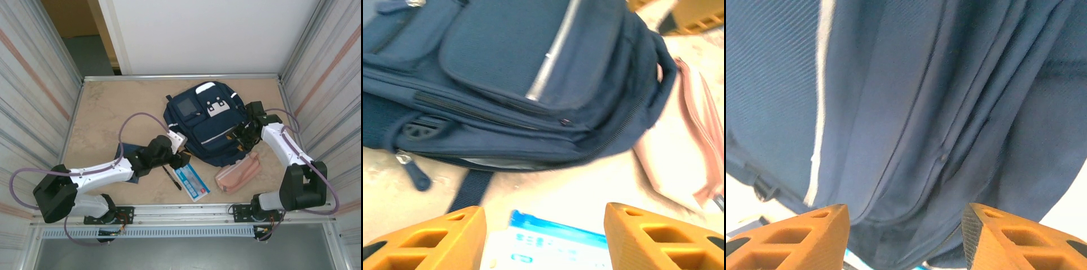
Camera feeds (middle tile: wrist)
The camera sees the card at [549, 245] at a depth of 19.6 centimeters.
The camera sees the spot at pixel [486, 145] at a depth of 18.3 centimeters.
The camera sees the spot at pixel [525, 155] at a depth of 18.5 centimeters.
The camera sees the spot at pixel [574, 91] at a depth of 21.0 centimeters.
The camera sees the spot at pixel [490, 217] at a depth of 19.9 centimeters.
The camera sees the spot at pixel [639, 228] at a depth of 6.9 centimeters.
